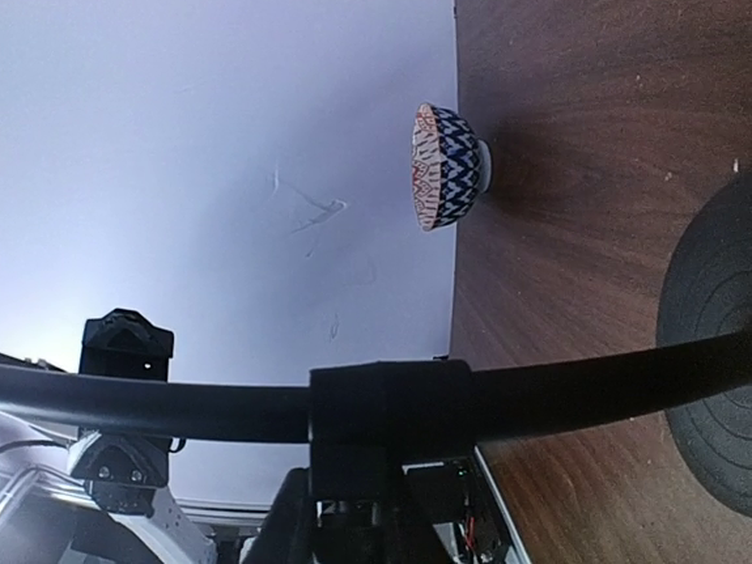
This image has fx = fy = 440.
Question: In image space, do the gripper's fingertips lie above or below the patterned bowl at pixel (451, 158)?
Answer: below

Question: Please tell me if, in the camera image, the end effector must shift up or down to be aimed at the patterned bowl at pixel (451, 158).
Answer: up

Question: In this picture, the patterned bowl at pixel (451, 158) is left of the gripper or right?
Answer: right

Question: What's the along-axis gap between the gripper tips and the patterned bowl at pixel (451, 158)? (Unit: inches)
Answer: 10.8 inches

